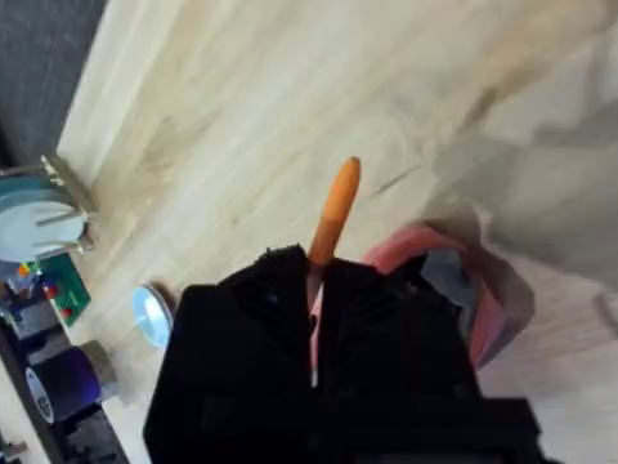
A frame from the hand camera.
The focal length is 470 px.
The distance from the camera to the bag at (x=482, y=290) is 0.258 m.
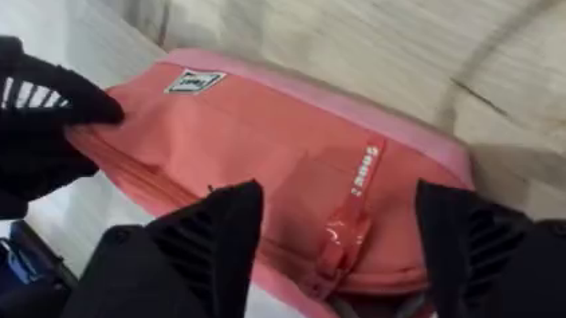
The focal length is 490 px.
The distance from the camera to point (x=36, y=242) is 0.552 m.
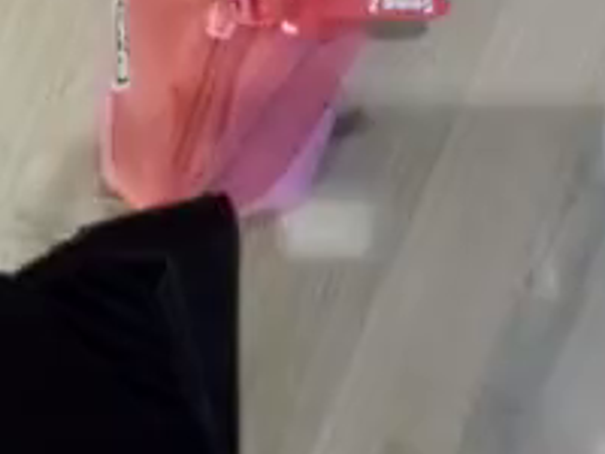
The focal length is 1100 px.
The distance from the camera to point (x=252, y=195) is 0.374 m.
